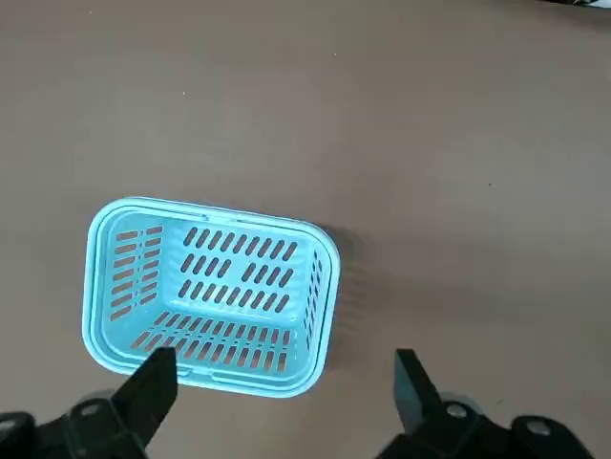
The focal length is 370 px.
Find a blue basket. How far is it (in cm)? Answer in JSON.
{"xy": [232, 287], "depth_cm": 65.1}
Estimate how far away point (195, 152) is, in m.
0.627
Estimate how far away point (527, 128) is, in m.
0.608
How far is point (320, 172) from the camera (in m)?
0.626
